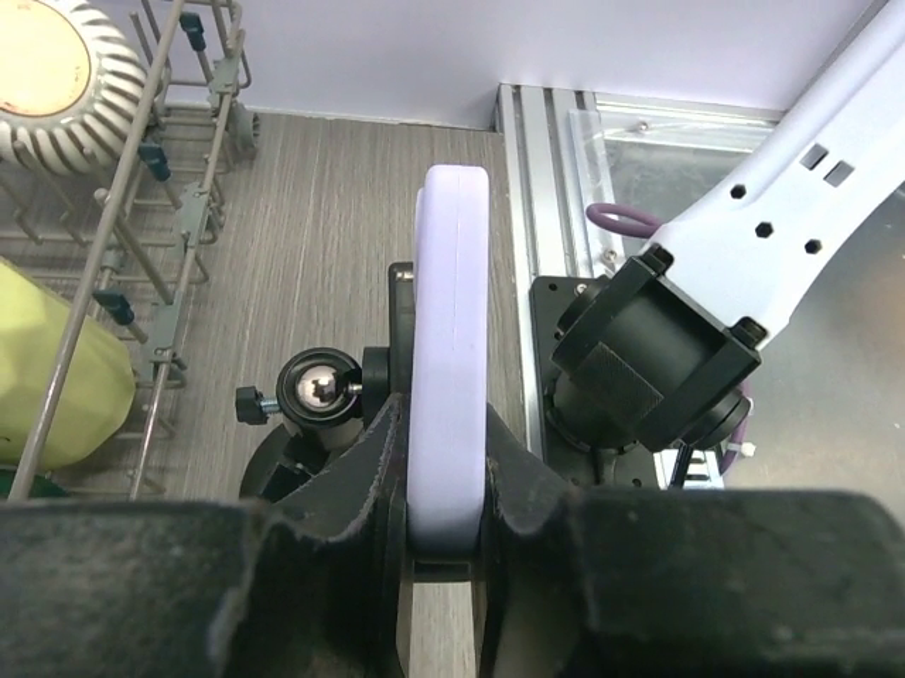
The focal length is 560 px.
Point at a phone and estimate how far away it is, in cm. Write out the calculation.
Position in the image: (453, 339)
Edge pixels: (443, 560), (454, 165)
Size in the image = √((454 − 443)² + (560 − 165)²) = 395 px
Physical size ≈ 7.1 cm
Distance from the camera = focal length × physical size / size in the image = 560 × 7.1 / 395 = 10.1 cm
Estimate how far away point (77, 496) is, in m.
0.294
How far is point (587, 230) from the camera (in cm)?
43.3
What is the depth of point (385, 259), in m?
0.403
